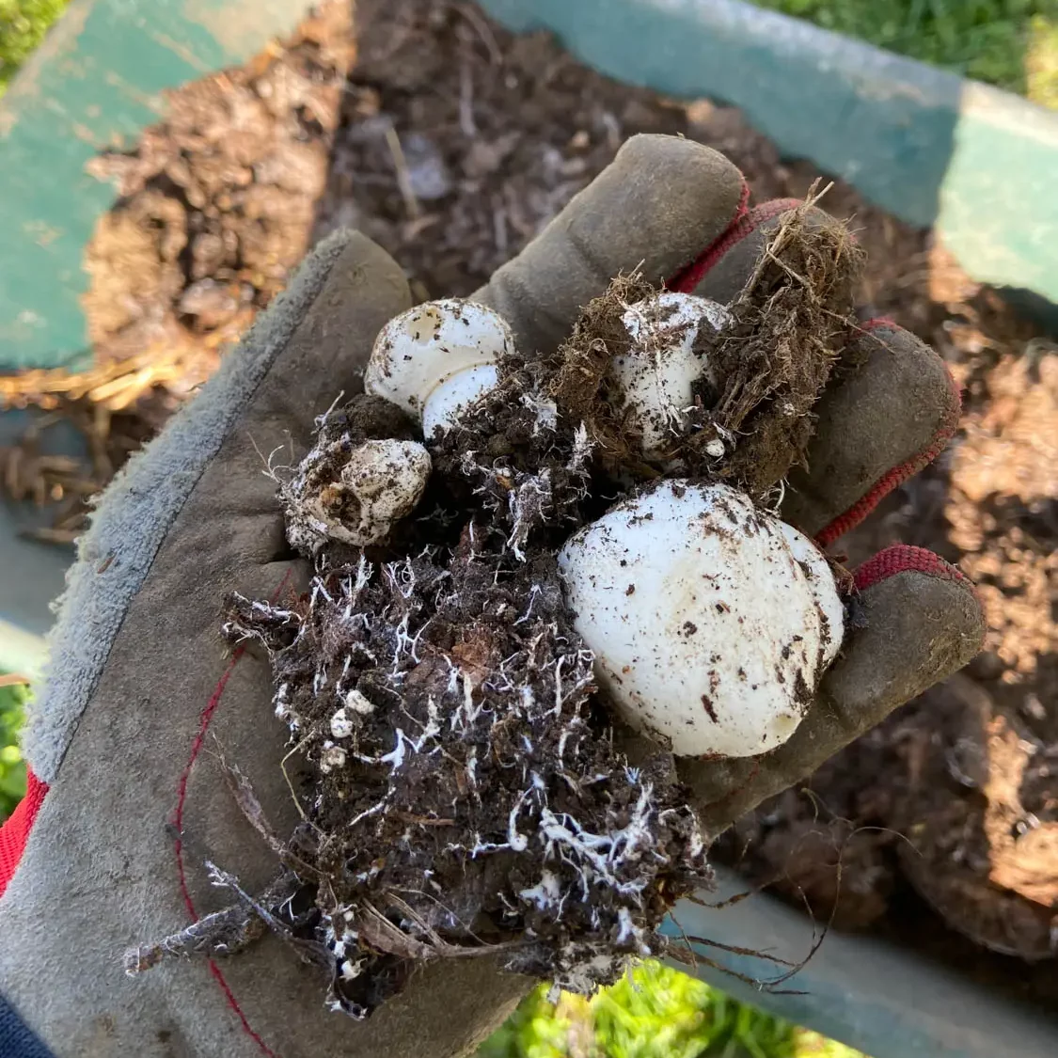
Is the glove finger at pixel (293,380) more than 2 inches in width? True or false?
False.
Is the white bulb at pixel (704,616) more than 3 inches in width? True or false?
False.
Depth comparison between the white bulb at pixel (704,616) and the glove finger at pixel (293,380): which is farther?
The glove finger.
